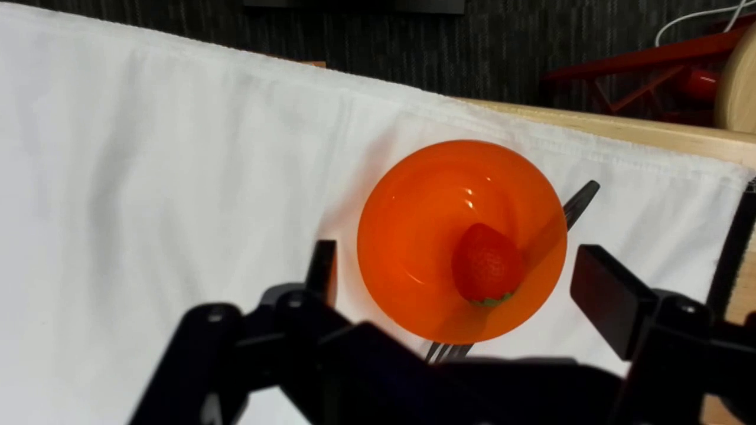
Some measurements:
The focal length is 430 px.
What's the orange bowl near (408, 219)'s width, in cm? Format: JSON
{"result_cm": 12}
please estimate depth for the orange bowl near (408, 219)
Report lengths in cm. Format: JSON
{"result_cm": 27}
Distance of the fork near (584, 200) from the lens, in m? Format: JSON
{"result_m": 0.29}
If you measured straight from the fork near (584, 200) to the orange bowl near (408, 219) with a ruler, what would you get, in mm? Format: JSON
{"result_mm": 119}
